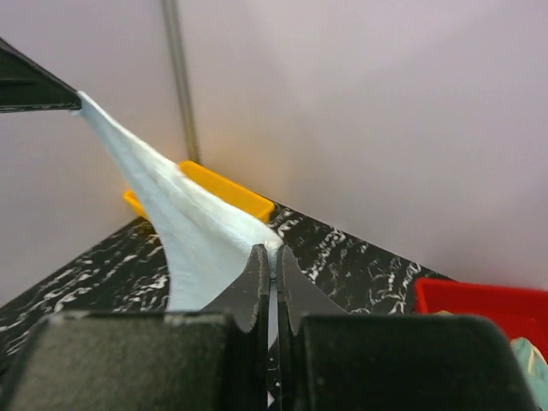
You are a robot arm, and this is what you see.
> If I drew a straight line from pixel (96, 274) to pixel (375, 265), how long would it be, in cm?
68.9 centimeters or so.
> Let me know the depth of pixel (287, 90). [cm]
About 79.4 centimeters.
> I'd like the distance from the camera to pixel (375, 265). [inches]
33.2 inches, roughly.
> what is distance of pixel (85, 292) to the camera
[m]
Pixel (85, 292) sits about 0.771 meters away.
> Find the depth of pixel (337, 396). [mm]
It's about 29 millimeters away.
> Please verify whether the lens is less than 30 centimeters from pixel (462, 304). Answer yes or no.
no
